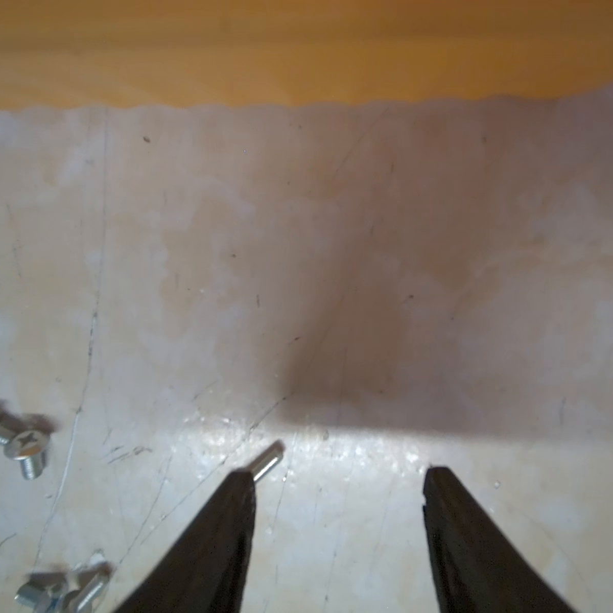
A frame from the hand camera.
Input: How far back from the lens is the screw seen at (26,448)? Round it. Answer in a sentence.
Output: The camera sees the screw seen at (26,448) at a depth of 0.12 metres.
